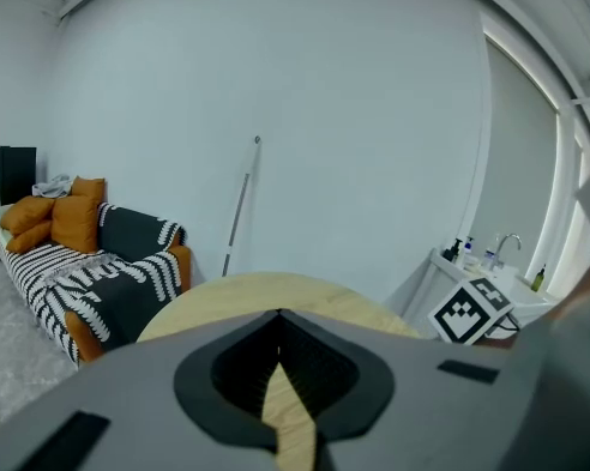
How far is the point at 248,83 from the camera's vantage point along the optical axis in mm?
643

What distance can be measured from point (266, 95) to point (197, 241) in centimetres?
81.4

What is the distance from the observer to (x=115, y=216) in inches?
31.67

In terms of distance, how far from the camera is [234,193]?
809 millimetres

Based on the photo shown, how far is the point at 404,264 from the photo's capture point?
90.0cm

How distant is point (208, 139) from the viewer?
728mm

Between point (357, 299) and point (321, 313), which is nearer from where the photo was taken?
point (321, 313)

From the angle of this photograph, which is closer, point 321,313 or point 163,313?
point 163,313

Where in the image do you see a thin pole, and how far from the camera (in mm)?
(239, 205), 765 mm

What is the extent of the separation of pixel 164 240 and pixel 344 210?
0.916 meters

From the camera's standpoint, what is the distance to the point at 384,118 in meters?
0.680

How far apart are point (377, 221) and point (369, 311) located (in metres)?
0.498

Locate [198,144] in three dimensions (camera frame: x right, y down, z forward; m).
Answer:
(-0.461, -0.439, 0.735)

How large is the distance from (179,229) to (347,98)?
1045mm

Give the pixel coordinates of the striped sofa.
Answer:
[98, 271]

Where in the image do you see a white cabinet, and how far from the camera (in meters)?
[427,290], 0.876 meters

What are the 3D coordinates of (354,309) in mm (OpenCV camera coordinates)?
(157, 197, 456)

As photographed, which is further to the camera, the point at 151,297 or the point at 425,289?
the point at 425,289

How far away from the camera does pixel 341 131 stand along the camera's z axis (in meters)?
0.709

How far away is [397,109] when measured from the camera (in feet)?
2.177
